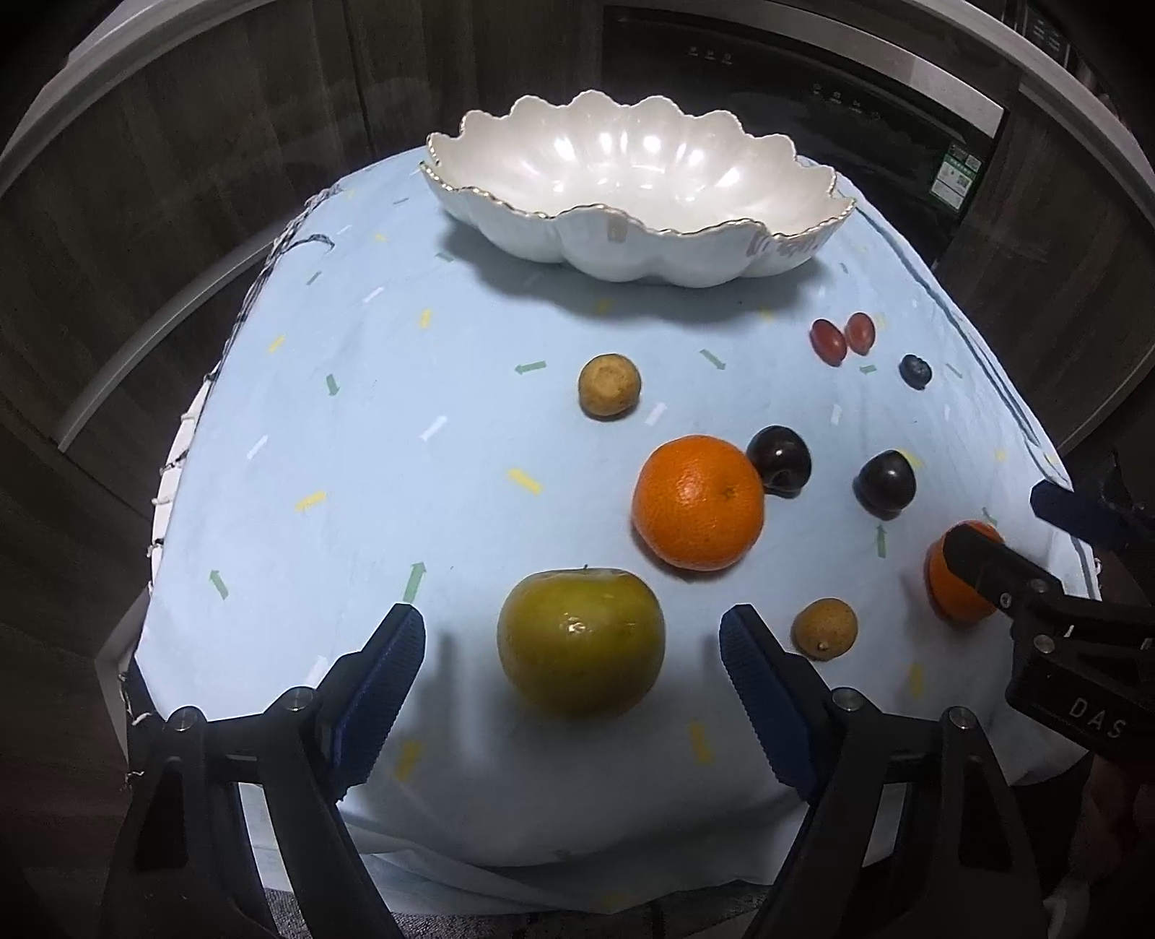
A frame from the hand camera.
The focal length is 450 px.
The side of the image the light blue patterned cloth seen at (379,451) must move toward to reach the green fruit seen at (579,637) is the right.
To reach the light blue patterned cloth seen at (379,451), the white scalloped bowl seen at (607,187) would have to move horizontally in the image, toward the left.
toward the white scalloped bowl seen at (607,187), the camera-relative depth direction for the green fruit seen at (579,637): farther
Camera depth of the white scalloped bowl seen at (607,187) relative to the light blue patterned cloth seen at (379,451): farther.
